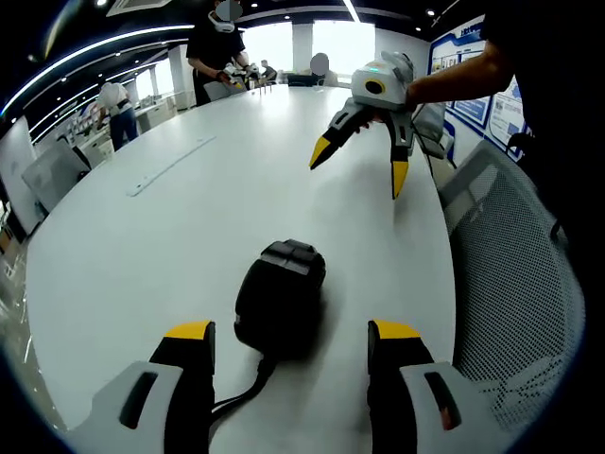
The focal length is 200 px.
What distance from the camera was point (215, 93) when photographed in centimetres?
109.3

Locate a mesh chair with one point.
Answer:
[510, 266]

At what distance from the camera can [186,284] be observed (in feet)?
0.665

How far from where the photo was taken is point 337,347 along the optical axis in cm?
16.2

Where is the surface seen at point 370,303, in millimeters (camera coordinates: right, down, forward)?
(75, 76, 192)

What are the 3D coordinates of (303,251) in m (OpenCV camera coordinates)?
(0.003, 0.014, 0.136)

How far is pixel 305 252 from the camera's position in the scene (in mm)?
135

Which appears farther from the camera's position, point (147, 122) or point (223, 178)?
point (147, 122)

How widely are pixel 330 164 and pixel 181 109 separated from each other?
5820 millimetres

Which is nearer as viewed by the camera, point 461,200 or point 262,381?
point 262,381

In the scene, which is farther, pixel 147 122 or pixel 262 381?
pixel 147 122

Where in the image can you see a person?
[213, 57]

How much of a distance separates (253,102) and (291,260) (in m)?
1.088

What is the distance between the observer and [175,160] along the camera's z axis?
42.7cm

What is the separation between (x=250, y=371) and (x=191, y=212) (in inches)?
9.74

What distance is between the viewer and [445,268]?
21.5 centimetres

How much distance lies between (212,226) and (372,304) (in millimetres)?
230

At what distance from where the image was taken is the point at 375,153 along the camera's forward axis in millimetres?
436

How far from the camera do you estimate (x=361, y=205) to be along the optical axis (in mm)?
295
